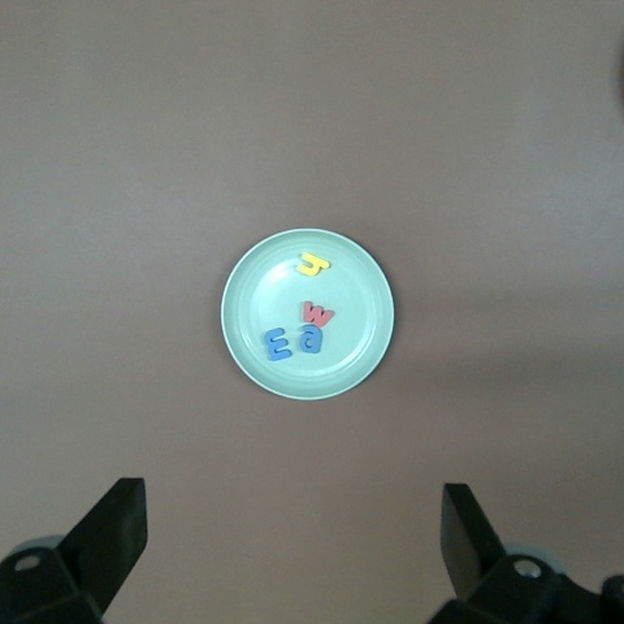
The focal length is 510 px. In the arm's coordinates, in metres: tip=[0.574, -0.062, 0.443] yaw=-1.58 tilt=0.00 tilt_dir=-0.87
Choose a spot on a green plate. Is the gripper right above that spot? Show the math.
Green plate: at (308, 313)
Spot straight below the gripper: (317, 338)
Error right in the image ~ -0.010 m
Error up in the image ~ 0.028 m
Image right, in the arm's axes = (cos(yaw), sin(yaw)) = (cos(-1.58), sin(-1.58)) = (-0.009, -1.000)
Image up, in the arm's axes = (-sin(yaw), cos(yaw)) = (1.000, -0.009)
Move = error right * image right + error up * image up = -0.010 * (-0.009, -1.000) + 0.028 * (1.000, -0.009) = (0.028, 0.010) m
Target = tip + move = (0.574, -0.062) + (0.028, 0.010) = (0.602, -0.052) m
Length of the move = sqrt(0.028**2 + 0.010**2) = 0.030 m
Lined up (within 0.02 m)? 0.030 >= 0.02, so no
